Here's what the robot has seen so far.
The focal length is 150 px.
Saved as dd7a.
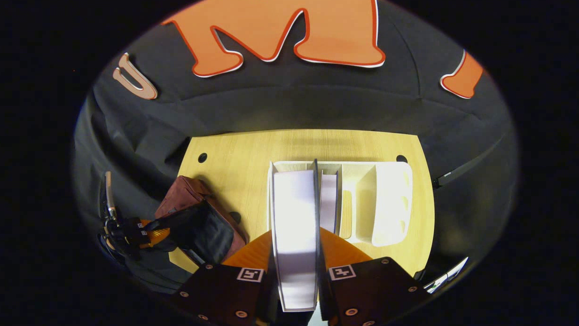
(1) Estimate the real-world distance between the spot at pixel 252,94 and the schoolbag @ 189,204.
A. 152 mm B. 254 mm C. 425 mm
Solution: C. 425 mm
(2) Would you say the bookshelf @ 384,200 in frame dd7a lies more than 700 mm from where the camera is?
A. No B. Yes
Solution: A. No
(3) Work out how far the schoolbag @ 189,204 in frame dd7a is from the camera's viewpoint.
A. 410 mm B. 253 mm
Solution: A. 410 mm
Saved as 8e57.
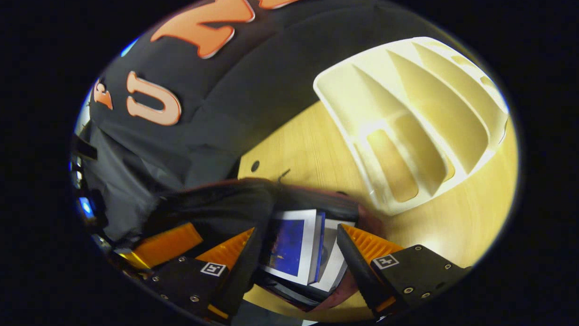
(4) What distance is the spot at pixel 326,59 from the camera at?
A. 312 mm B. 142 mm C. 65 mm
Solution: A. 312 mm
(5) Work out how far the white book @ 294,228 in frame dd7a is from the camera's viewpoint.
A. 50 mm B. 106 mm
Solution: B. 106 mm
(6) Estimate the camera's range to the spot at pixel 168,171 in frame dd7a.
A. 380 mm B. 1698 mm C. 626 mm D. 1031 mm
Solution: C. 626 mm
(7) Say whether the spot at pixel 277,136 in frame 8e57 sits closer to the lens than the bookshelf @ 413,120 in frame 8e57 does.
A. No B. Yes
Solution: A. No
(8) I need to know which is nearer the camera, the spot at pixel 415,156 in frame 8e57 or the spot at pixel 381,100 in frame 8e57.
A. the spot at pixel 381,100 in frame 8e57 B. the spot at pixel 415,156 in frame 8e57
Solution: B. the spot at pixel 415,156 in frame 8e57
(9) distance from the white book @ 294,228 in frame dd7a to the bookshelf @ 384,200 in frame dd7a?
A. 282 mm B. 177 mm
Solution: A. 282 mm
